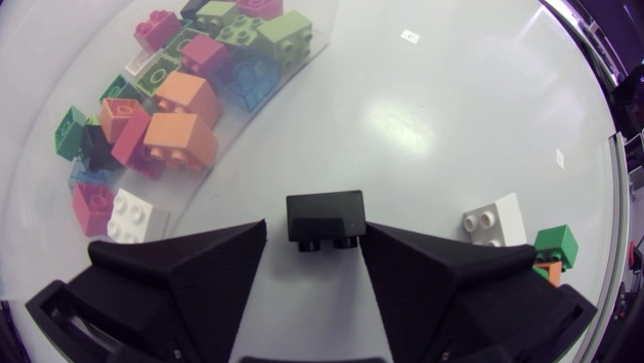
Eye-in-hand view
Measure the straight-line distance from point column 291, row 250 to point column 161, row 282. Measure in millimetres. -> About 83 mm.
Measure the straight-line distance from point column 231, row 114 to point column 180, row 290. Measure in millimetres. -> About 93 mm.
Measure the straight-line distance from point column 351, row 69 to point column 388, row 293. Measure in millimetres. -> About 142 mm.
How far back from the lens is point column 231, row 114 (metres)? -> Approximately 0.111 m.
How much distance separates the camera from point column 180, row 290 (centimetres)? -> It's 4.2 cm away.
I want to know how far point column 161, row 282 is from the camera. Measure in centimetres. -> Approximately 3.8 cm.
